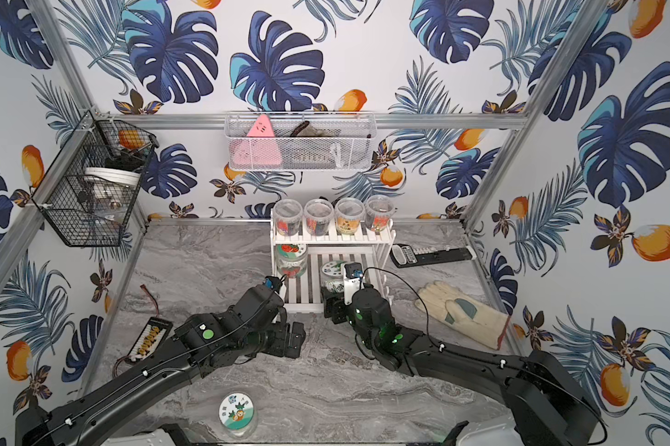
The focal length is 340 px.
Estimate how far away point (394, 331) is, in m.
0.686
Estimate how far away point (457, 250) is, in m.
1.143
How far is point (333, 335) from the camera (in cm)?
96.5
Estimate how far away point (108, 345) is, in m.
0.948
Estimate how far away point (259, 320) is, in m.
0.553
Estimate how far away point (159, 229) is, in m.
1.226
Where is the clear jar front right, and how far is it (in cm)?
(349, 212), 79.2 cm
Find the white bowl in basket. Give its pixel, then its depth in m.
(116, 179), 0.809 m
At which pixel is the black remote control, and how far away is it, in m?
(401, 255), 1.137 m
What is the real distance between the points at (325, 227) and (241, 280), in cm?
38.4
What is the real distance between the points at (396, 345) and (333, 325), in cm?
34.9
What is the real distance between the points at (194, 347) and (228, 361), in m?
0.065
